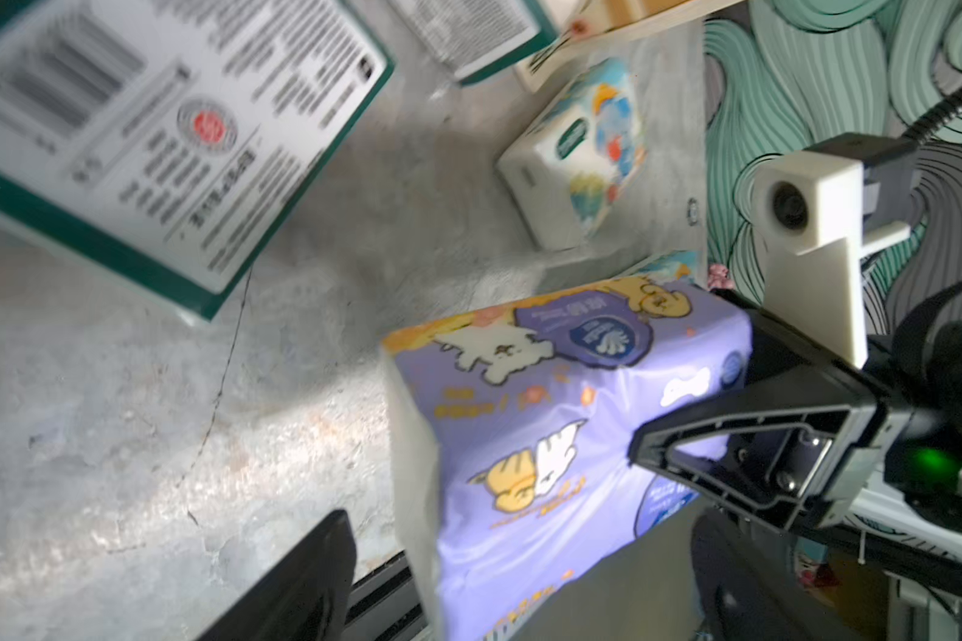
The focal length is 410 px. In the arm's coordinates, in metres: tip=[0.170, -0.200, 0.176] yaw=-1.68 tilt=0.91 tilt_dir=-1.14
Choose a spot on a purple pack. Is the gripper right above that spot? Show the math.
Purple pack: pixel (536, 422)
Where the gripper would land: (469, 489)
Offset right in the image ≈ 0.020 m
Offset up in the image ≈ 0.013 m
Image right, in the arm's axes = (cos(yaw), sin(yaw)) = (cos(-1.68), sin(-1.68)) = (-0.109, -0.994)
Image up, in the arm's axes = (-sin(yaw), cos(yaw)) = (0.994, -0.109)
Move = offset right × image right + offset up × image up = 0.020 × (-0.109, -0.994) + 0.013 × (0.994, -0.109) = (0.011, -0.021) m
New position = tip + move = (0.170, -0.200) + (0.011, -0.021) = (0.181, -0.221) m
Distance to move = √(0.011² + (-0.021)²) = 0.024 m
Lined up (within 0.02 m)? 0.024 ≥ 0.02, so no
